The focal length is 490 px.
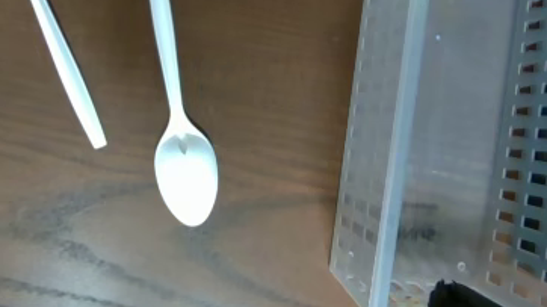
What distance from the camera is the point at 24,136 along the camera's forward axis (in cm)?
27.2

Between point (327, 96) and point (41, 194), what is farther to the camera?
point (327, 96)

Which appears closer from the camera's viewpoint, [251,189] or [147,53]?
[147,53]

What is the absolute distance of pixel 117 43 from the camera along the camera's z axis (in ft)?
0.922

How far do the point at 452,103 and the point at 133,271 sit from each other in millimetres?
231

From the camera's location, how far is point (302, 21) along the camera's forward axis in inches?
12.18

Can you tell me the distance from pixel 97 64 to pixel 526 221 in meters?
0.277

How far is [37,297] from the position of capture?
28.1 cm

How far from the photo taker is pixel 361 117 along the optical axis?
0.295 m

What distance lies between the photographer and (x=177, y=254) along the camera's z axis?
0.301m

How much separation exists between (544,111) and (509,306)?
0.121m

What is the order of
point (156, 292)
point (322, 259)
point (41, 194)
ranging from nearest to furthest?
point (41, 194)
point (156, 292)
point (322, 259)

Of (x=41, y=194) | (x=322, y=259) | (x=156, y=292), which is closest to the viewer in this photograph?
(x=41, y=194)

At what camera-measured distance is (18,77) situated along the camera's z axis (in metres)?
0.268

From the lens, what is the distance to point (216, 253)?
30.7 centimetres

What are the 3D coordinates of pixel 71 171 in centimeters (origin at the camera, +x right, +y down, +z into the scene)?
(-12.1, 1.1, 28.0)

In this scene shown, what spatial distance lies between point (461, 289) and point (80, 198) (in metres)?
0.242

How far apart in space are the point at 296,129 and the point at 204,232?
0.086 meters

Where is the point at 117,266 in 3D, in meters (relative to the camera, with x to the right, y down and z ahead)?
(-0.096, 0.069, 0.292)

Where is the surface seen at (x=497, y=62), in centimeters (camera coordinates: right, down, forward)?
(14.6, -6.0, 34.4)

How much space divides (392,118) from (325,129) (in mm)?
79

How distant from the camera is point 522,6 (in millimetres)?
338
